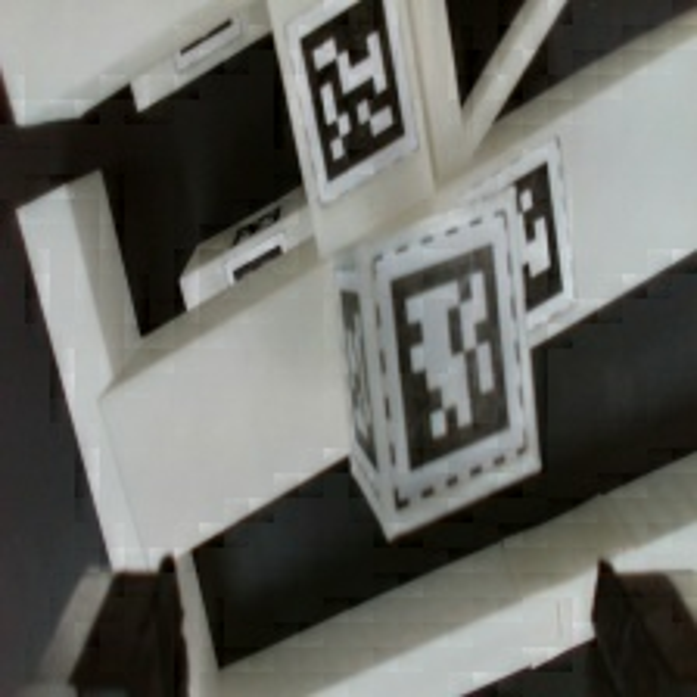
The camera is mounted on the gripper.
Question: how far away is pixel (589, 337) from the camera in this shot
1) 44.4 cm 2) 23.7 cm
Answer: 2

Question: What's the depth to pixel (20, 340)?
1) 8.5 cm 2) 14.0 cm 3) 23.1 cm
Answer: 3

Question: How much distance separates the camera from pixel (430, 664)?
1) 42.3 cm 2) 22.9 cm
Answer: 2

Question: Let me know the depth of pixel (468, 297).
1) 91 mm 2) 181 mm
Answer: 1

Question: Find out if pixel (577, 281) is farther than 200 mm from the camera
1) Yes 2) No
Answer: 2

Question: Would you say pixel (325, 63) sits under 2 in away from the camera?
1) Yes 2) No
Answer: 2

